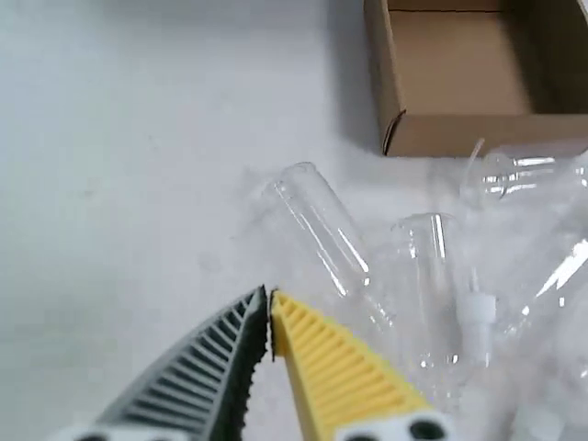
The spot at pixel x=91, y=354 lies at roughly 25.2 cm from the camera.
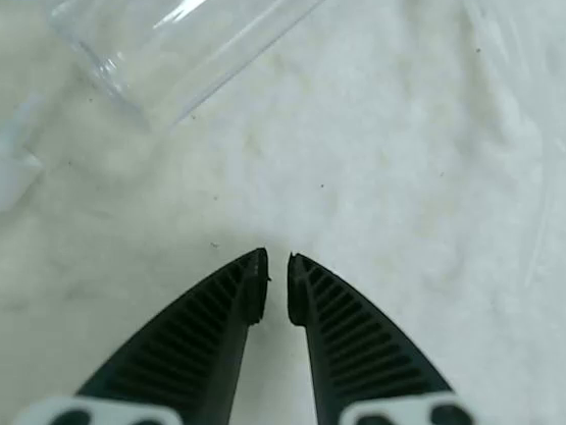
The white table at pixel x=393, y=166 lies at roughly 15.6 cm from the camera.
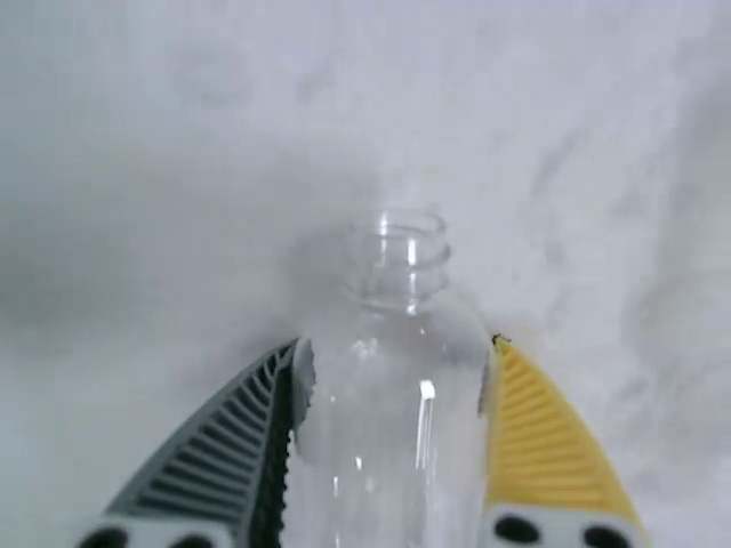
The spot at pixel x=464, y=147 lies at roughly 10.5 cm from the camera.
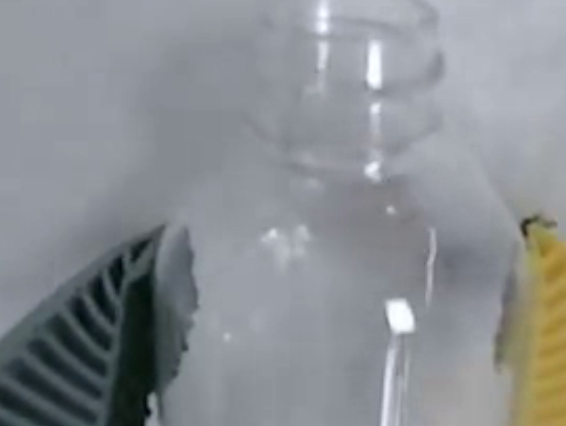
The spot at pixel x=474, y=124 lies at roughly 12.0 cm from the camera.
